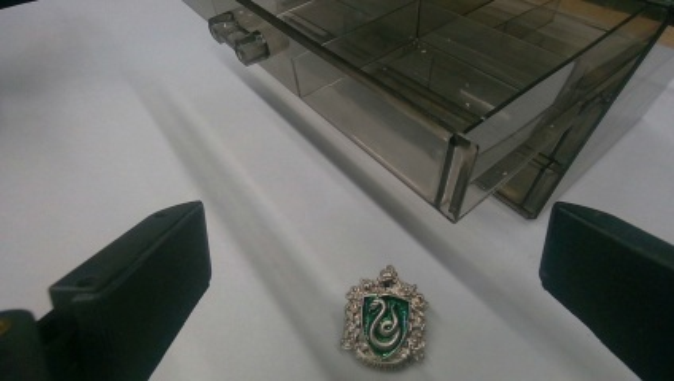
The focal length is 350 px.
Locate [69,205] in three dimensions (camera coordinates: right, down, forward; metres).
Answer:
(-0.151, 0.009, 0.193)

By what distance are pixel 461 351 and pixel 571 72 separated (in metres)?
0.107

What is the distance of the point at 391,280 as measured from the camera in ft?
0.467

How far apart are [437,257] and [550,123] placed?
0.254 feet

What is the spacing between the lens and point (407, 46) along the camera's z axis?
0.166 meters

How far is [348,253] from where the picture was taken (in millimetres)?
168

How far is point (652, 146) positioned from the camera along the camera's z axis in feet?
0.682

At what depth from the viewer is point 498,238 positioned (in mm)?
171

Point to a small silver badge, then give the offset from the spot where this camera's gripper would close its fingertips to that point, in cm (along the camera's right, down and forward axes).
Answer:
[385,319], offset (1.0, 4.5, 2.3)

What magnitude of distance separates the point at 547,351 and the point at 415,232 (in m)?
0.072

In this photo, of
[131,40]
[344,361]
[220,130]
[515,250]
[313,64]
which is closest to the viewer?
[313,64]

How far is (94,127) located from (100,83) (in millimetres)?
62

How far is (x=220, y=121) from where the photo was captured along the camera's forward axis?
0.241m

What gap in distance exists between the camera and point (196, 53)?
30.7 centimetres

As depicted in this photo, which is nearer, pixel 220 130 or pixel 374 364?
pixel 374 364

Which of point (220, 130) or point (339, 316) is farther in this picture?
point (220, 130)

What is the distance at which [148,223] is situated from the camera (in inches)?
3.02

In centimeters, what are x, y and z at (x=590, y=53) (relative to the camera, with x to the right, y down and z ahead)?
(7.4, -4.0, 10.0)
